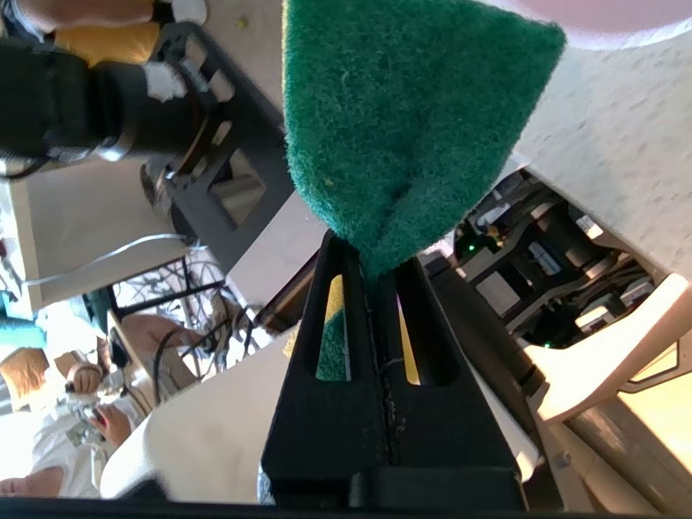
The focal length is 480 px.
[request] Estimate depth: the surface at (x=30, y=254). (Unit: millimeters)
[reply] approx. 1345 mm
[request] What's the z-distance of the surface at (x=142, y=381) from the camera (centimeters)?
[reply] approx. 173.7 cm
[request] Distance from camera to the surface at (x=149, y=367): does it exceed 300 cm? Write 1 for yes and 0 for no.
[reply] 0
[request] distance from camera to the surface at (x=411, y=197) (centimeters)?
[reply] approx. 10.6 cm
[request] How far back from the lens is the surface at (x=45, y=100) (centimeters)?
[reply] approx. 32.3 cm
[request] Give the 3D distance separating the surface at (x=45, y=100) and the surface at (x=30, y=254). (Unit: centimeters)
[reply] approx. 124.9 cm
